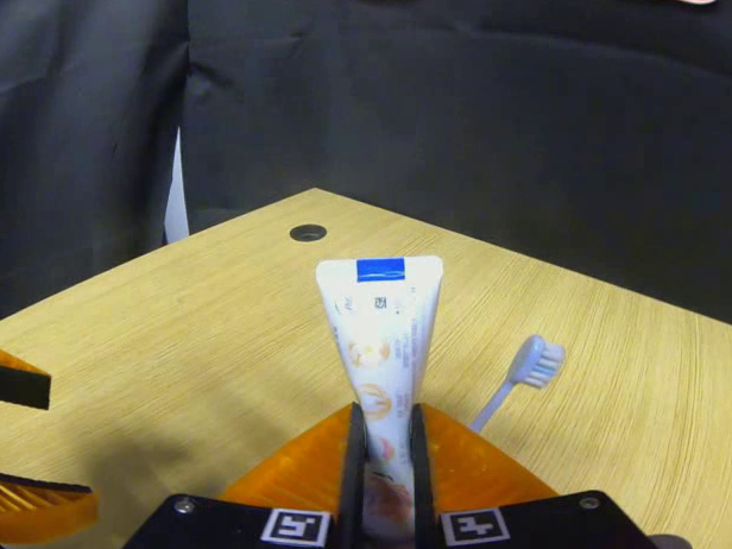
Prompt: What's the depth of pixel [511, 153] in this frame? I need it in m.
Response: That's 0.438 meters.

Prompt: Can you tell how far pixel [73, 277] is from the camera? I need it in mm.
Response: Looks like 678 millimeters.

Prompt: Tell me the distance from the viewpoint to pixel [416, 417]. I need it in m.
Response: 0.138 meters from the camera.

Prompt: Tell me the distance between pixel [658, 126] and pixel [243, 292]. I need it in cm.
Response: Looks like 54.5 centimeters.

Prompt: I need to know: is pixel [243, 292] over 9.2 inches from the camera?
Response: yes

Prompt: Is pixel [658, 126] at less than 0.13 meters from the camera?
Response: no

